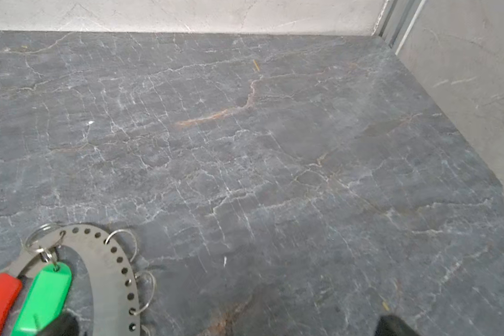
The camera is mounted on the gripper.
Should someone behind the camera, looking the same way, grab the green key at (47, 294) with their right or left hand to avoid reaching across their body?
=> Left
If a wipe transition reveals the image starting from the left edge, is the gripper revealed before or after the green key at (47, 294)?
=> After
